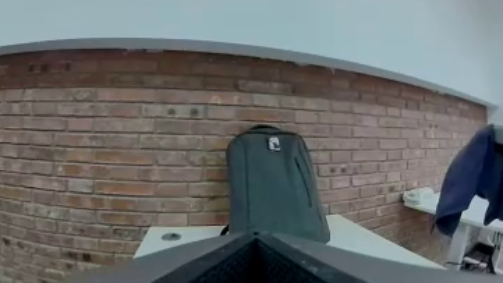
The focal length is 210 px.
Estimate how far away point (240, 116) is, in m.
0.814
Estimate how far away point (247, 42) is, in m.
0.680
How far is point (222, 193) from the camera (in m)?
0.784
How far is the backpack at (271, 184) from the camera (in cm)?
64.7
